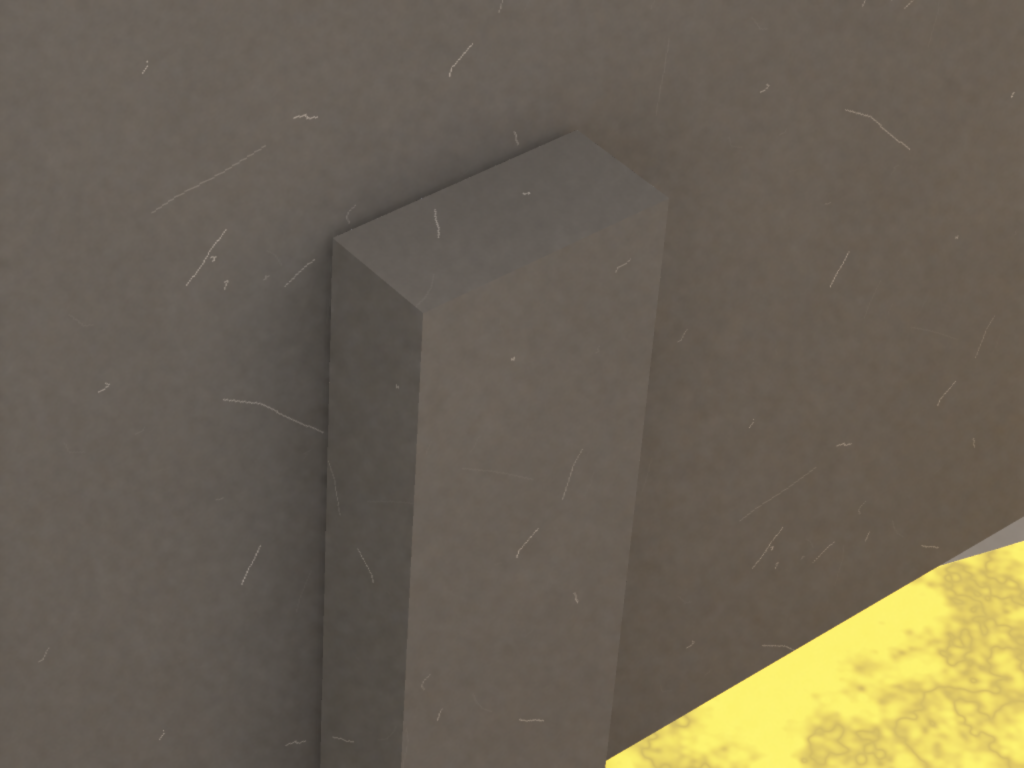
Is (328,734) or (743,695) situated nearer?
(328,734)

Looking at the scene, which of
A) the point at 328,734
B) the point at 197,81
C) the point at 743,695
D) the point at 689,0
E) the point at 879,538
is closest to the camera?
the point at 197,81

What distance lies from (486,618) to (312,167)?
10.4cm

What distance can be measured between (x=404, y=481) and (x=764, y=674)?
0.324 meters

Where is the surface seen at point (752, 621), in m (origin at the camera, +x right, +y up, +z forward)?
(0.055, -0.054, 0.698)

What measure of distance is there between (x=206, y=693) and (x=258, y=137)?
0.407 feet

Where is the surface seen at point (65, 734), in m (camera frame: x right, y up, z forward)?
(-0.081, -0.063, 0.555)

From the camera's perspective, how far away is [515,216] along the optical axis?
533 mm

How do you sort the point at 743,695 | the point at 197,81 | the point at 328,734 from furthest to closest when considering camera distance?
1. the point at 743,695
2. the point at 328,734
3. the point at 197,81

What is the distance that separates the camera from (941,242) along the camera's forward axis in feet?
2.171

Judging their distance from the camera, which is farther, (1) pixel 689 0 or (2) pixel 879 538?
(2) pixel 879 538

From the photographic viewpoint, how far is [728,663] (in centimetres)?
70.1

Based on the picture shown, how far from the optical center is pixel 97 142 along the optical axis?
1.570 ft

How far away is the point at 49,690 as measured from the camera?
54.5 centimetres

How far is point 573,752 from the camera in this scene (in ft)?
2.044

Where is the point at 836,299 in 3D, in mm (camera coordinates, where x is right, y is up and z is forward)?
(68, 18, 646)

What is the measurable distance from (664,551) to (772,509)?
0.033 metres

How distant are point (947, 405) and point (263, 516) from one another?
0.206m

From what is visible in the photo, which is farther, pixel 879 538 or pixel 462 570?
pixel 879 538

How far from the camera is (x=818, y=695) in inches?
33.03

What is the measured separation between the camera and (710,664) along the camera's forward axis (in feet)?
2.283

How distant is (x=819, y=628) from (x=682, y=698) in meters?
0.044

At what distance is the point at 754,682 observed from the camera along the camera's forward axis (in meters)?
0.841
